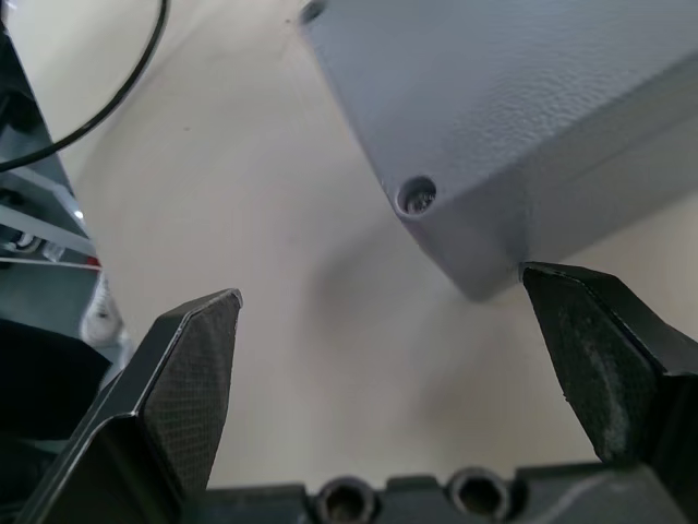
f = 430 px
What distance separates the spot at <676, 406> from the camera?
About 5.9 centimeters.
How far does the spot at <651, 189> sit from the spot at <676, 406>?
Looks like 5.6 centimeters.
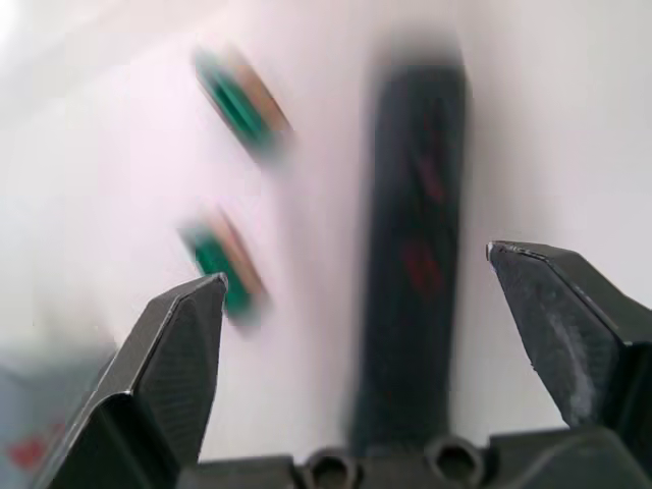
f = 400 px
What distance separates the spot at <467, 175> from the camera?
About 14.9 centimeters.
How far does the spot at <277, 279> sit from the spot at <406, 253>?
Looks like 6.0 centimeters.
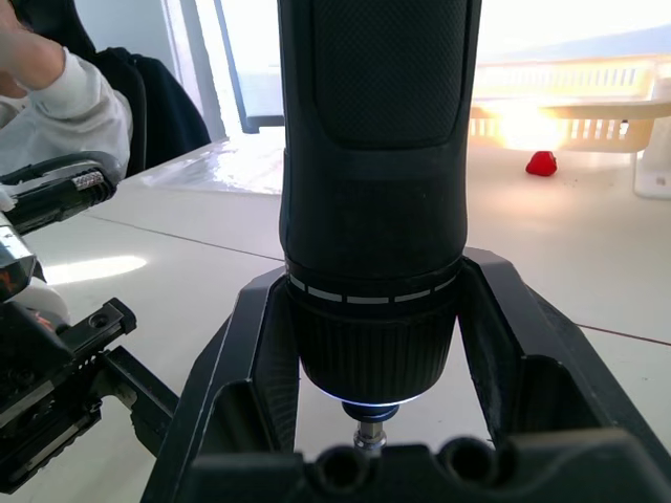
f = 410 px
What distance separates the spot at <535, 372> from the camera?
About 6.1 centimeters.
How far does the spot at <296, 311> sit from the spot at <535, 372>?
Looks like 4.5 centimeters.
